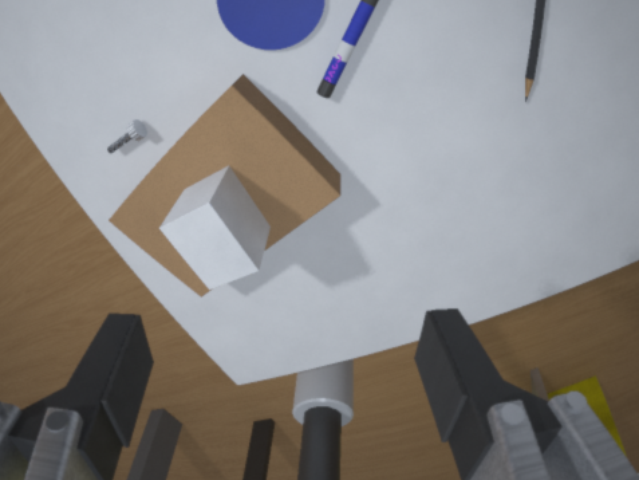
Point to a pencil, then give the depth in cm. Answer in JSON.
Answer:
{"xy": [537, 19], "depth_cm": 26.9}

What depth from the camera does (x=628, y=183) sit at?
351 mm

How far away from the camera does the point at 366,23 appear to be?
284 mm

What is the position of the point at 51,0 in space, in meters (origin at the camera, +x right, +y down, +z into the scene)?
(-0.237, -0.220, 0.272)

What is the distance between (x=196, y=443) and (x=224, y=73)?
2566 millimetres

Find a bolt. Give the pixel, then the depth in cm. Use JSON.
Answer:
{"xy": [134, 132], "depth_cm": 33.1}

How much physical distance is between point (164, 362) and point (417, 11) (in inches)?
75.56

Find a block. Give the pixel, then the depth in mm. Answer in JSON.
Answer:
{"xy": [217, 229], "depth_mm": 285}

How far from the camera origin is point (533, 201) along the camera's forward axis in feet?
1.225

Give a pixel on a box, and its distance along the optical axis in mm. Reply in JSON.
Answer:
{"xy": [252, 156], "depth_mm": 317}

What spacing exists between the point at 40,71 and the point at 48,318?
73.55 inches

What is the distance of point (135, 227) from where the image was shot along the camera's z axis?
0.361 meters

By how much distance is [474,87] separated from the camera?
1.036ft

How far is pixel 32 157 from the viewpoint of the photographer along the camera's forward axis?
1.220m

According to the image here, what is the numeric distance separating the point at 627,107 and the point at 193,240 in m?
0.412

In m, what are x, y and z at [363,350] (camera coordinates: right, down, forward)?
(0.057, 0.139, 0.506)

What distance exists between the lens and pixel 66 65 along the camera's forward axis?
31.0 cm

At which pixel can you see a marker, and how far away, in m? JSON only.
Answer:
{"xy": [358, 23], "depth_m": 0.282}

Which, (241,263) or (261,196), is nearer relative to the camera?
(241,263)

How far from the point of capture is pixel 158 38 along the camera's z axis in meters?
0.300
